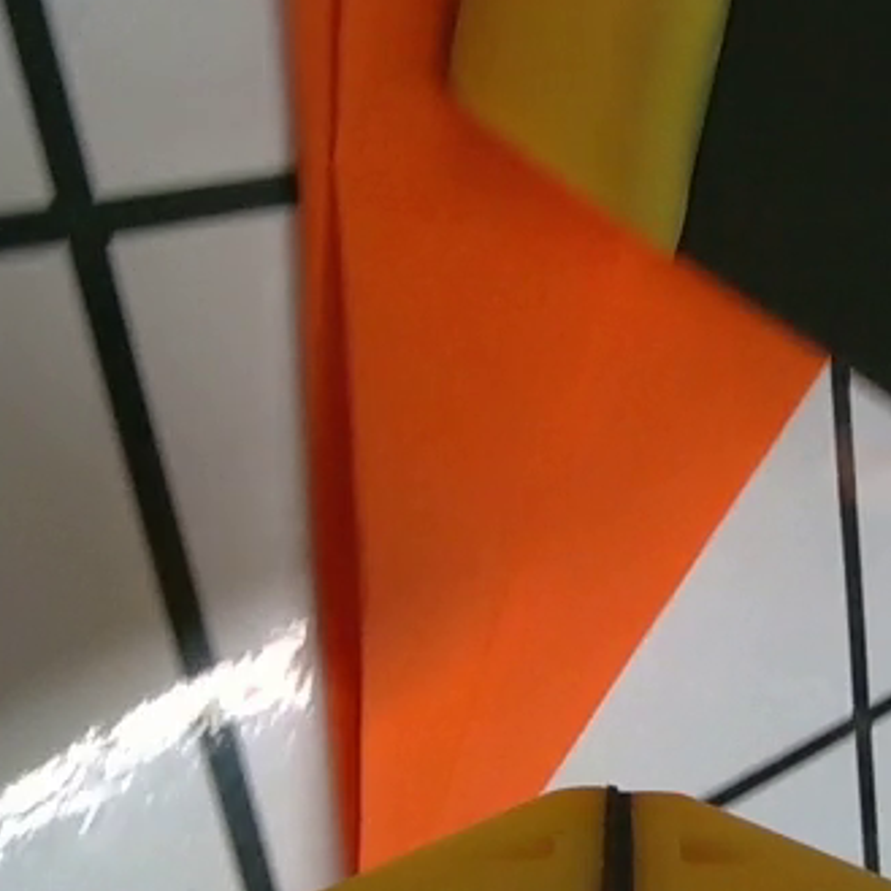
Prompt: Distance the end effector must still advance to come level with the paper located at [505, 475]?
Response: 5 cm

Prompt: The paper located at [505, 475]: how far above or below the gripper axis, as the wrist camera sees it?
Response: up 1 cm

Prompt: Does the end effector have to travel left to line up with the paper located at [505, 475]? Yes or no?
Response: yes

